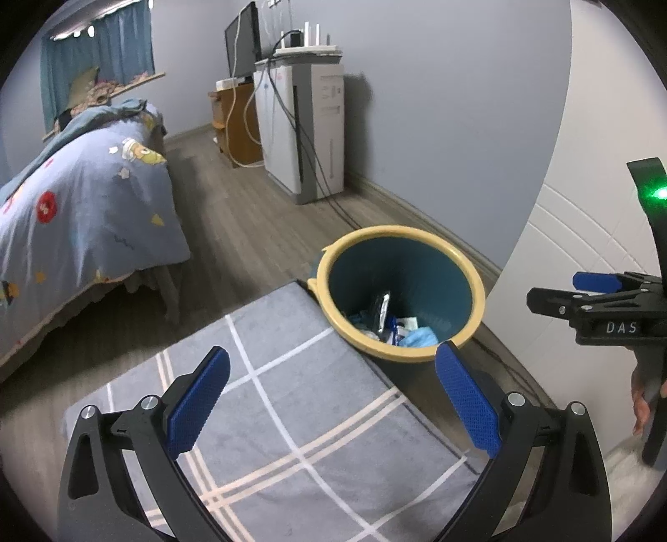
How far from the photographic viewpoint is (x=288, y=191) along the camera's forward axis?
3.495 ft

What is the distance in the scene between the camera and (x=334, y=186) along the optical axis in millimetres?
1058

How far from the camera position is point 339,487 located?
0.207 meters

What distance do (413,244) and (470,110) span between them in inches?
17.11

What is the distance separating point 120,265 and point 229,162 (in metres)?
1.274

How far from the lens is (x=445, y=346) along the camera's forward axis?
0.324 feet

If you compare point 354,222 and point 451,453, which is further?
point 354,222

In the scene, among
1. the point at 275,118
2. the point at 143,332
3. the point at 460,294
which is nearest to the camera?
the point at 460,294

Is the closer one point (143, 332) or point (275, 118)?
point (143, 332)

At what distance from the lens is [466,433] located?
1.381ft

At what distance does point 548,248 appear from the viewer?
1.225 feet

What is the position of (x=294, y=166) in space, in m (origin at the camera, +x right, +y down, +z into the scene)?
(-0.152, -0.419, 0.914)

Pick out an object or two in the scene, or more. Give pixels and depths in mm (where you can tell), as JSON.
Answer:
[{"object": "grey checked rug", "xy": [271, 417], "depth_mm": 267}, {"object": "blue cartoon quilt", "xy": [84, 217]}, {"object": "white appliance", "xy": [309, 125], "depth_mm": 815}]

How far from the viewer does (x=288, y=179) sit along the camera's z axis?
100.0cm

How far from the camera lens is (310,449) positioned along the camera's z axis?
0.789 feet

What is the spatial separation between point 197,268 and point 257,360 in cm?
59.7

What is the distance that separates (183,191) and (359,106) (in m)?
1.027

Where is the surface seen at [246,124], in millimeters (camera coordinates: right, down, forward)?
(-498, -855, 1212)
